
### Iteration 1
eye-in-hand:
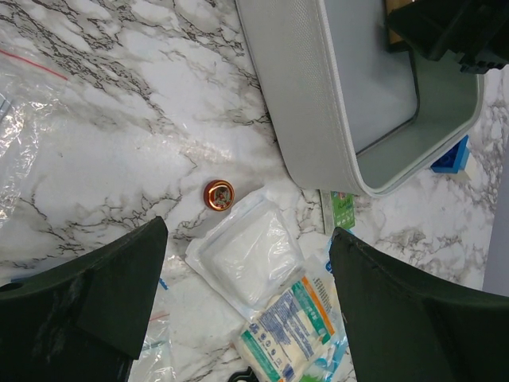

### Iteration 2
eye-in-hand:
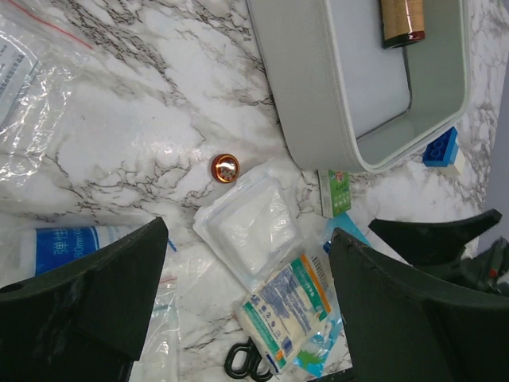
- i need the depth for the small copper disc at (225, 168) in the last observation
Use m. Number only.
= 0.271
